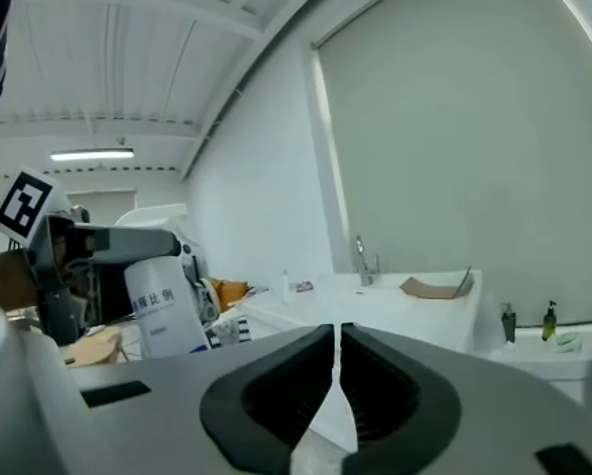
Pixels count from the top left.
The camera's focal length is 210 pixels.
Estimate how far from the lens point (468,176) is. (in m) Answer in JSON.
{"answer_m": 0.73}

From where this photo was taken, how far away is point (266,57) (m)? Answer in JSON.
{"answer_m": 1.63}

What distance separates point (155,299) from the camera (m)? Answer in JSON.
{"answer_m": 0.19}

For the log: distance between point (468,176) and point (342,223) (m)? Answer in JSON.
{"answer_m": 0.79}

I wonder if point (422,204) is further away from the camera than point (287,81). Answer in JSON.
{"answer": false}

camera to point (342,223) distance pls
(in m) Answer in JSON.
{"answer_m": 1.32}

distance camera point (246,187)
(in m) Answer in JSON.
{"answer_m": 2.04}

